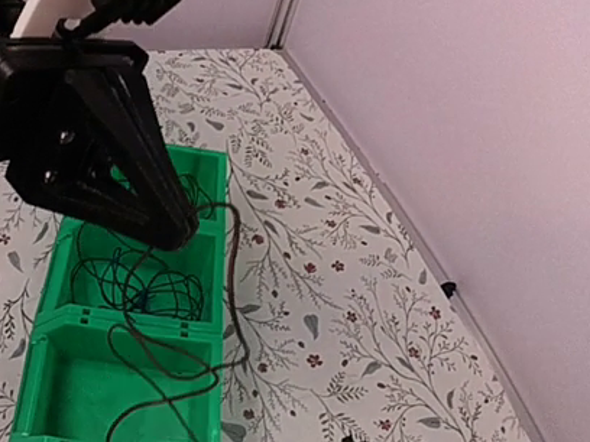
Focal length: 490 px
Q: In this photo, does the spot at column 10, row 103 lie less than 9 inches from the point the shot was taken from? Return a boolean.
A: True
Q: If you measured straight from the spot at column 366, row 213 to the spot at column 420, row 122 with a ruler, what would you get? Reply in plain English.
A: A straight line from the spot at column 366, row 213 to the spot at column 420, row 122 would be 6.1 inches long.
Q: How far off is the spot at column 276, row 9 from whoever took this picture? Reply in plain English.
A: The distance from the camera to the spot at column 276, row 9 comes out to 37.0 inches.
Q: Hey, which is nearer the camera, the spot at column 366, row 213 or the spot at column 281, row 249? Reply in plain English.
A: Of the spot at column 366, row 213 and the spot at column 281, row 249, the one in front from the camera's view is the spot at column 281, row 249.
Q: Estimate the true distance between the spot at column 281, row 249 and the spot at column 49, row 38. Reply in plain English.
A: The segment joining the spot at column 281, row 249 and the spot at column 49, row 38 has a length of 18.2 inches.
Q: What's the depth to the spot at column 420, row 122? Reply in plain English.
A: The spot at column 420, row 122 appears at a camera distance of 27.6 inches.
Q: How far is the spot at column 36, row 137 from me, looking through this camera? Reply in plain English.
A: The depth of the spot at column 36, row 137 is 7.2 inches.
